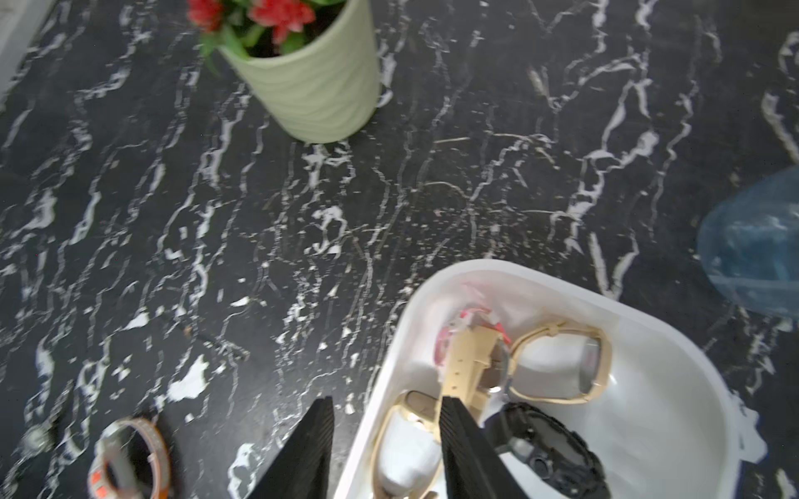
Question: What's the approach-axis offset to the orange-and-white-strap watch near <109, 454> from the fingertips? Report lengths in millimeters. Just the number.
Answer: 64

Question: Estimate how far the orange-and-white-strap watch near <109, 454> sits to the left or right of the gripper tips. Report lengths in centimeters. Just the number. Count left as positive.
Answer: 22.1

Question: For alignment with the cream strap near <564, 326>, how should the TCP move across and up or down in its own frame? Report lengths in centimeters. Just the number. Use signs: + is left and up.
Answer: (-11.3, -3.9)

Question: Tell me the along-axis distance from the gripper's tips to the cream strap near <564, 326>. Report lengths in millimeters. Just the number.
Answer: 87

